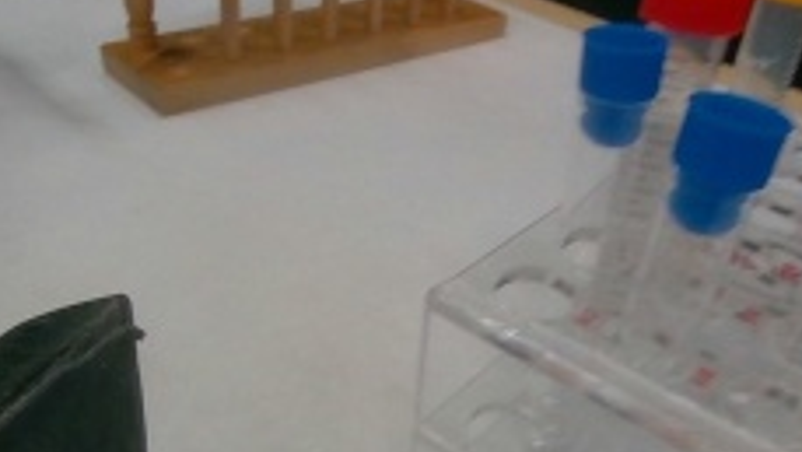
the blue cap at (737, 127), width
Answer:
about 1.4cm
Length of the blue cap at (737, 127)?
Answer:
about 2.2cm
